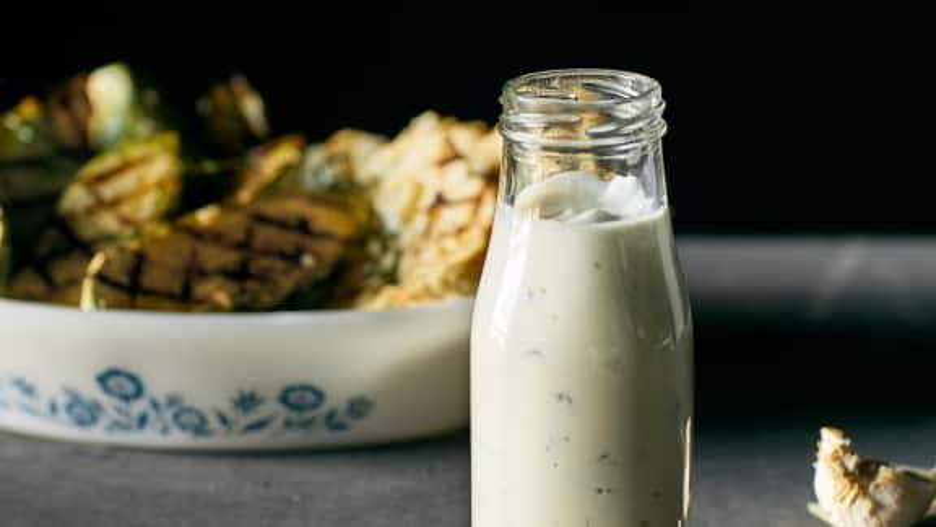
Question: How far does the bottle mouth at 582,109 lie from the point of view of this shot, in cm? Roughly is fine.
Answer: 64 cm

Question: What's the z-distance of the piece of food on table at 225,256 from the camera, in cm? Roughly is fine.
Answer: 81 cm

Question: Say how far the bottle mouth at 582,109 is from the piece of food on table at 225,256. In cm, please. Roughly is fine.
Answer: 21 cm

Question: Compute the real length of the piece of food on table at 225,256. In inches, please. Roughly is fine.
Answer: 4 in

